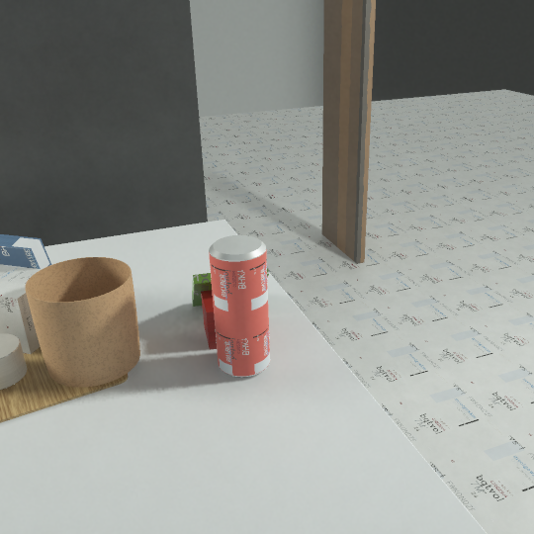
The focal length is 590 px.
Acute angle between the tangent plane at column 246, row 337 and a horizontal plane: 90 degrees
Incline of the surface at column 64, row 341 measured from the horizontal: 88 degrees
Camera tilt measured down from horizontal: 26 degrees
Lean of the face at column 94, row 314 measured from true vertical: 1 degree
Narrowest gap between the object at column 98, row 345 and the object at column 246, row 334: 8 centimetres
